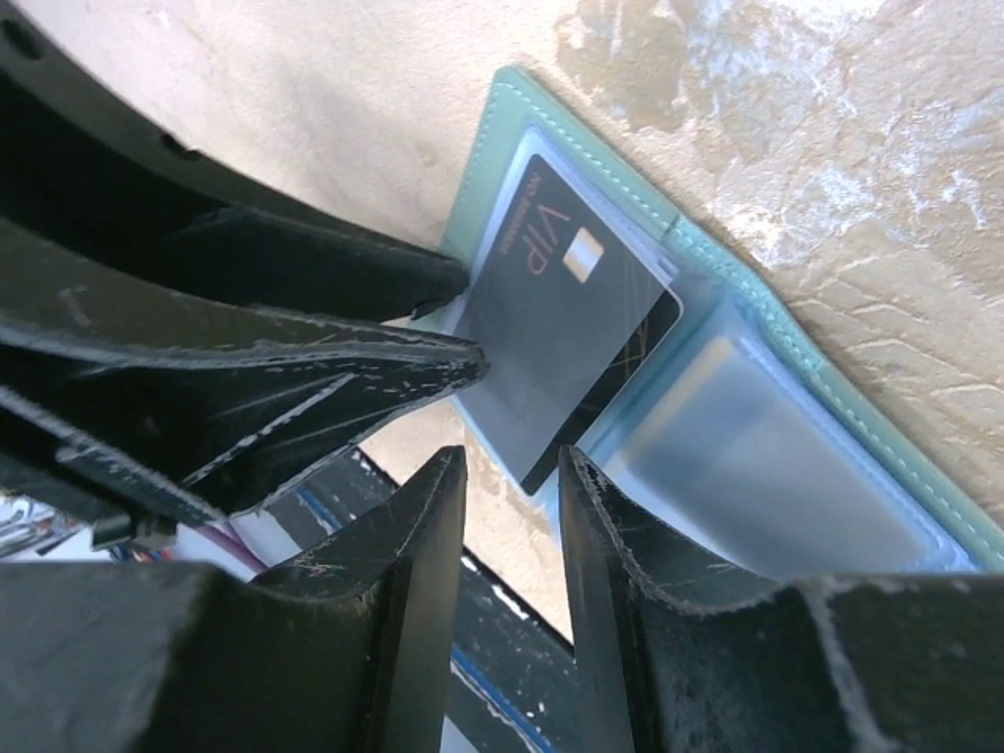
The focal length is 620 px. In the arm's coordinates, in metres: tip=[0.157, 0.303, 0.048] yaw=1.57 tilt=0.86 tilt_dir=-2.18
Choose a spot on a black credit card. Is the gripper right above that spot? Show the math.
Black credit card: pixel (567, 312)
Where the gripper would land: (580, 421)
Offset right in the image ≈ -0.006 m
Offset up in the image ≈ 0.029 m
Image right, in the arm's axes = (cos(yaw), sin(yaw)) = (cos(1.57), sin(1.57)) = (0.001, 1.000)
Image up, in the arm's axes = (-sin(yaw), cos(yaw)) = (-1.000, 0.001)
Move = offset right × image right + offset up × image up = -0.006 × (0.001, 1.000) + 0.029 × (-1.000, 0.001) = (-0.029, -0.006) m
Goal = tip + move = (0.157, 0.303) + (-0.029, -0.006) = (0.128, 0.297) m
Length of the move = √((-0.029)² + (-0.006)²) = 0.030 m
Lined up (within 0.02 m)? 0.030 ≥ 0.02, so no
